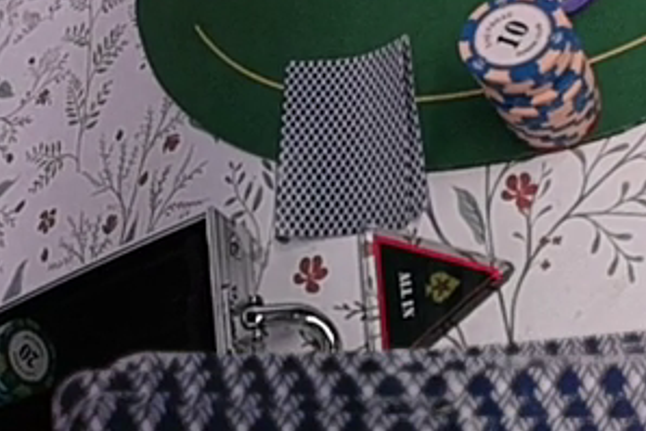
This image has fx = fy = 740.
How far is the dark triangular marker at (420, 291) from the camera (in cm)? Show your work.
Actual size ≈ 4.7 cm
Edge pixels: (378, 291), (493, 291)
Size in pixels = 493 − 378 = 115 px
Distance = focal length × actual size / size in pixels = 740 × 4.7 / 115 = 30.2 cm
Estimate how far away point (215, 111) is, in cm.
36.9
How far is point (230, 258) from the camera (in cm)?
30.8
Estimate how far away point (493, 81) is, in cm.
24.7
